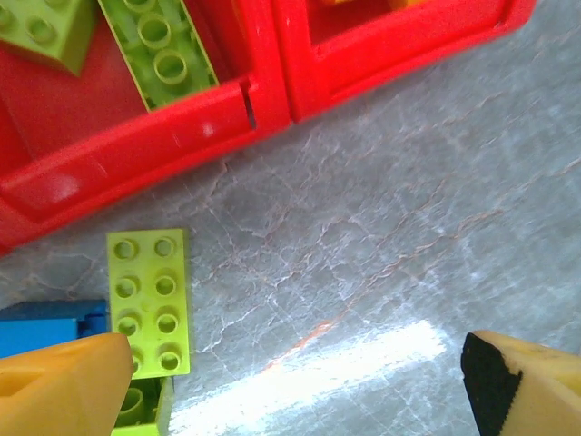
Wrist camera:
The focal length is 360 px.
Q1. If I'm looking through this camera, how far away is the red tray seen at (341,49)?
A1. around 0.132 metres

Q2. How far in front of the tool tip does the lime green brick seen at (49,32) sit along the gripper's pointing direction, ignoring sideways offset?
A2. around 0.087 metres

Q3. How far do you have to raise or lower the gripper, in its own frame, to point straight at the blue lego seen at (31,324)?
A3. down 0.023 metres

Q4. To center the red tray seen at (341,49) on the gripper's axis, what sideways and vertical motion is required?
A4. right 0.018 metres, up 0.071 metres

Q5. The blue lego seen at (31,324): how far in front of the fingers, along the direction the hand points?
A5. around 0.033 metres

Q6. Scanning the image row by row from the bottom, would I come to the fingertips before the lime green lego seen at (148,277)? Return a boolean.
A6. true

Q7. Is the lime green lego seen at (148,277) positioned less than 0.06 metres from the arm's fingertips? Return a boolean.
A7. false

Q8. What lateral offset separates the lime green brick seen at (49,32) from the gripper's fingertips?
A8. left 0.096 metres

